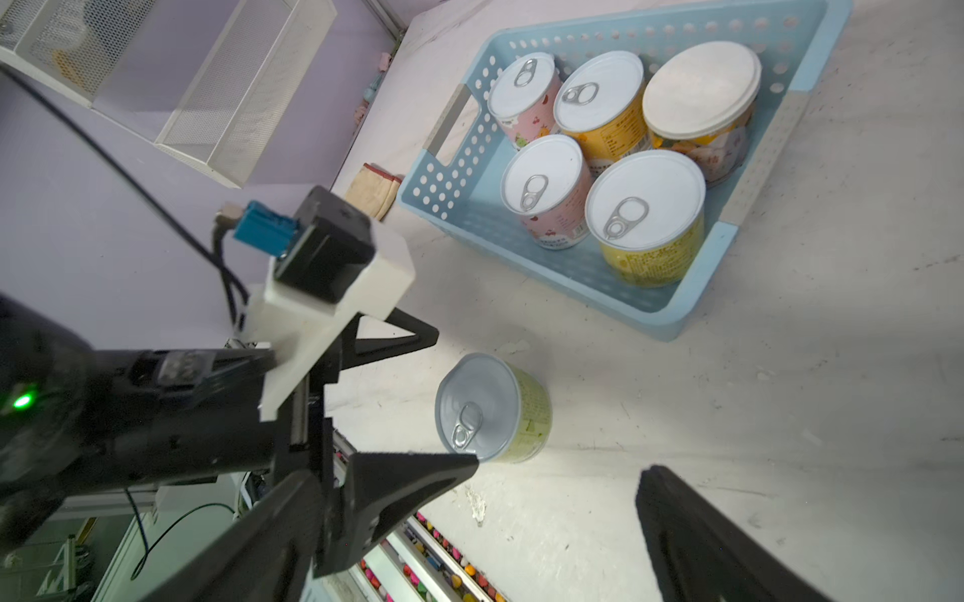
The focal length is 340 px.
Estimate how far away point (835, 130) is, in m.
0.239
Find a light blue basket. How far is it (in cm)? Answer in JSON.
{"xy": [791, 30], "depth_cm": 21.3}
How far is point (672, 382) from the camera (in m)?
0.243
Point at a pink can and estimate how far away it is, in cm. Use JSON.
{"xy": [547, 182], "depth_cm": 28.7}
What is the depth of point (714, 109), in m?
0.214
